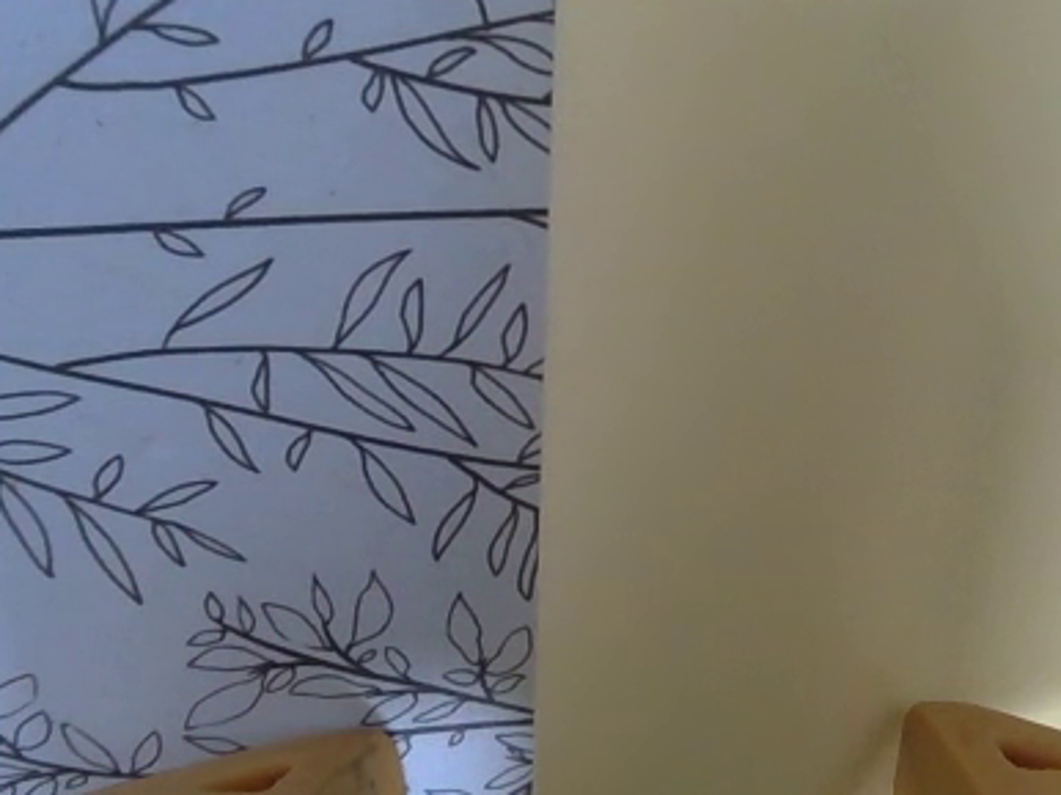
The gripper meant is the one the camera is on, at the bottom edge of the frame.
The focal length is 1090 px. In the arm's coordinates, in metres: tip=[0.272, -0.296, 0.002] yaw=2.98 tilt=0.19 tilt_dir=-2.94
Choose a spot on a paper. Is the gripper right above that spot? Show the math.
Paper: at (985, 251)
Going straight down, the gripper lands at: (635, 756)
Gap right in the image ≈ 0.027 m
Gap up in the image ≈ 0.043 m
Image right, in the arm's axes = (cos(yaw), sin(yaw)) = (cos(2.98), sin(2.98)) = (-0.987, 0.161)
Image up, in the arm's axes = (-sin(yaw), cos(yaw)) = (-0.161, -0.987)
Move = gap right × image right + gap up × image up = 0.027 × (-0.987, 0.161) + 0.043 × (-0.161, -0.987) = (-0.034, -0.038) m
New position = tip + move = (0.272, -0.296) + (-0.034, -0.038) = (0.238, -0.334) m
Length of the move = √((-0.034)² + (-0.038)²) = 0.051 m
Lined up (within 0.02 m)? 0.051 ≥ 0.02, so no
